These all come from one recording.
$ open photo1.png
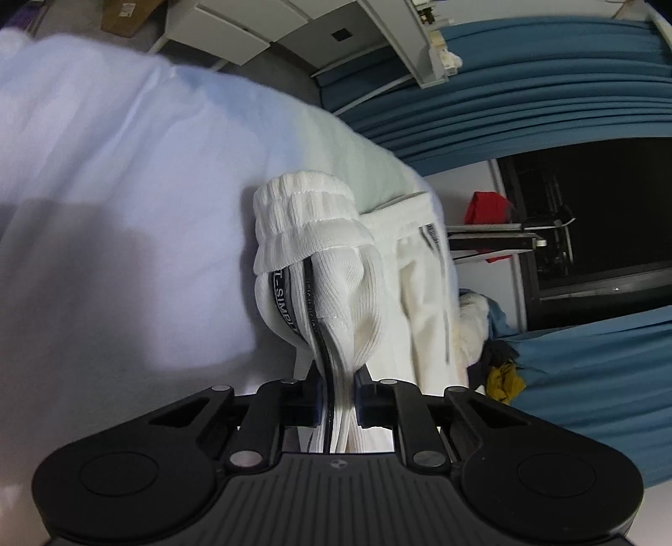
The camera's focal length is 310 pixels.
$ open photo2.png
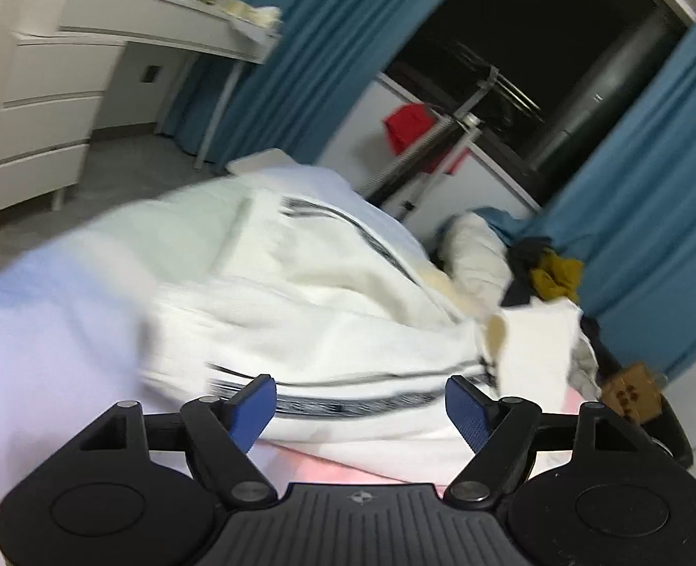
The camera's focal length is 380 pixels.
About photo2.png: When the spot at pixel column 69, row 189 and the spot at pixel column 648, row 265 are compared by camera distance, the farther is the spot at pixel column 648, row 265.
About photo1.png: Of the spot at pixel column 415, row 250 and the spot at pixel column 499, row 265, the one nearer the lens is the spot at pixel column 415, row 250.
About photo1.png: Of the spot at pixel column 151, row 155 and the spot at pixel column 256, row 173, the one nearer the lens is the spot at pixel column 151, row 155.
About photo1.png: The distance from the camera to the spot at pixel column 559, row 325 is 153 cm.
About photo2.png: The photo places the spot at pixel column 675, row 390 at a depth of 148 cm.
